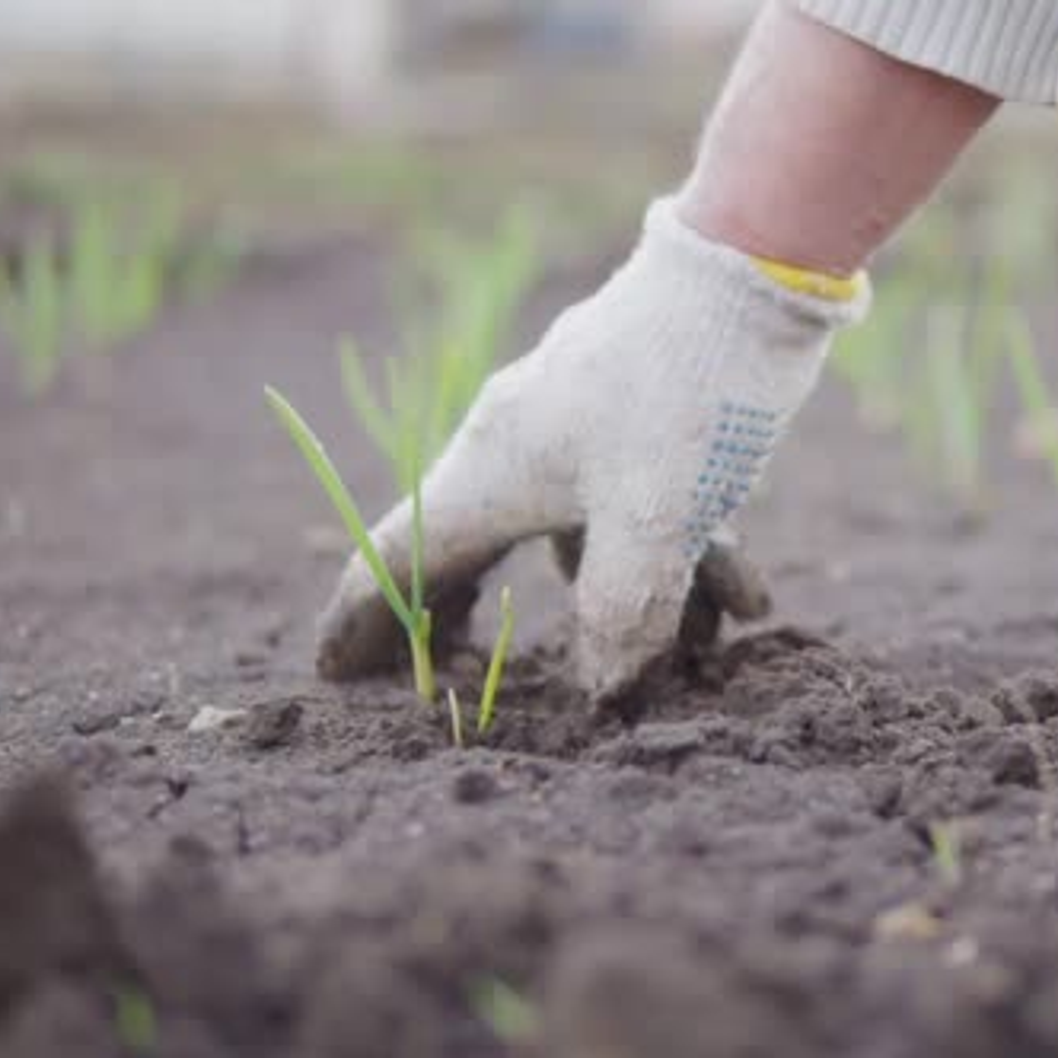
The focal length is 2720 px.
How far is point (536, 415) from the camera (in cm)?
76.6
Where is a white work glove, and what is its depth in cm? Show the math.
Pixel: (613, 457)
Endpoints: (326, 673), (862, 278)
Apparent size = sqrt((862 - 326)**2 + (673 - 278)**2) = 666 px
Actual size ~ 18.6 cm
Depth = focal length * actual size / apparent size = 2720 * 18.6 / 666 = 76.0 cm
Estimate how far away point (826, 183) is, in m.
0.719
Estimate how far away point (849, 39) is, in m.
0.705
